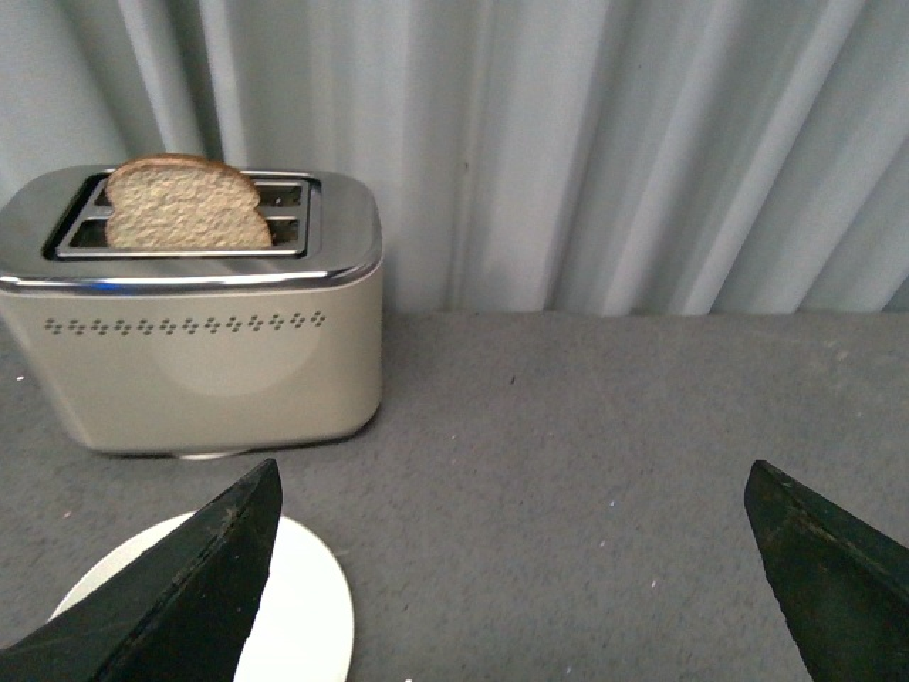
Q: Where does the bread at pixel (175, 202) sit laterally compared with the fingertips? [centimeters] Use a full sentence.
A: To line the gripper up with the bread at pixel (175, 202), it needs to move 19.1 centimeters to the left.
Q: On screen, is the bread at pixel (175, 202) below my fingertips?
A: No.
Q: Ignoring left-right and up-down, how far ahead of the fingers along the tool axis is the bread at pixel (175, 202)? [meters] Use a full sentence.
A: Projected onto the approach axis, the distance from the fingertips to the bread at pixel (175, 202) comes to 0.288 meters.
